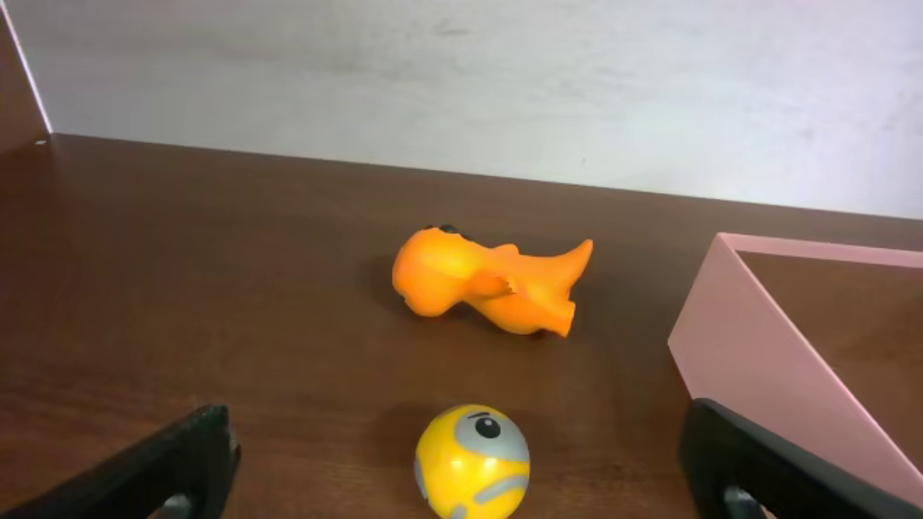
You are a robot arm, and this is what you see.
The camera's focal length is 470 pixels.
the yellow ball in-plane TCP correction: right by 0 cm, then down by 10 cm
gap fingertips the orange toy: 23 cm
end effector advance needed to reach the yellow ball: 9 cm
